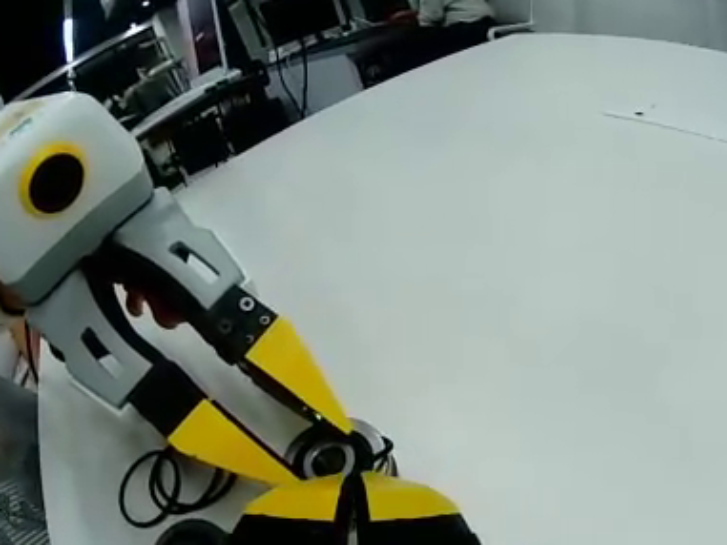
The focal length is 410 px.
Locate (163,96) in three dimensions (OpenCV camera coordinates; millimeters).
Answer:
(-2012, -1827, 3478)

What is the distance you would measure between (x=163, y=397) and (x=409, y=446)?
3.67 inches

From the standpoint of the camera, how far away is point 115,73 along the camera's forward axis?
3.109 meters

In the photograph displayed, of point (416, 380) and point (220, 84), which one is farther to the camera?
point (220, 84)

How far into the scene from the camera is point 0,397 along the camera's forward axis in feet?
0.713

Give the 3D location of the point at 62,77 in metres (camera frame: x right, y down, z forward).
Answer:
(-3.577, -2.419, 3.432)

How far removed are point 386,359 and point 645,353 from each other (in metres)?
0.120

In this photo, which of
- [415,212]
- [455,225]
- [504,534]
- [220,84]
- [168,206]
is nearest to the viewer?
[504,534]

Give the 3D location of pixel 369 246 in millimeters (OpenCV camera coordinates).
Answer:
(4, -17, 266)

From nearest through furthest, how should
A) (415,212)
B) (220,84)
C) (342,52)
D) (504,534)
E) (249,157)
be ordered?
1. (504,534)
2. (415,212)
3. (249,157)
4. (220,84)
5. (342,52)

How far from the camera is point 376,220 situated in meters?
0.291

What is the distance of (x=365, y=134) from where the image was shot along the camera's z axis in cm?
46.6

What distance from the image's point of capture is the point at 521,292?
0.192 m

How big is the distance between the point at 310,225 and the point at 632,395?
25.3 cm

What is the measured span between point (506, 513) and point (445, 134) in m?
0.359

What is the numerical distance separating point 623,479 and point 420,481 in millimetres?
75

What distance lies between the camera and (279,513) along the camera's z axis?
0.075 meters

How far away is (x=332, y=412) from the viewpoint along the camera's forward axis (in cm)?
13.3

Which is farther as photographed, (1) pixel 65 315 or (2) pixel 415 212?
(2) pixel 415 212

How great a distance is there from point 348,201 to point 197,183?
31.1cm

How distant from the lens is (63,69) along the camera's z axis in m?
3.410

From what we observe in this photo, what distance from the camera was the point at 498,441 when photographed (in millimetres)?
136

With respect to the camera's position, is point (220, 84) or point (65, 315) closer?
point (65, 315)
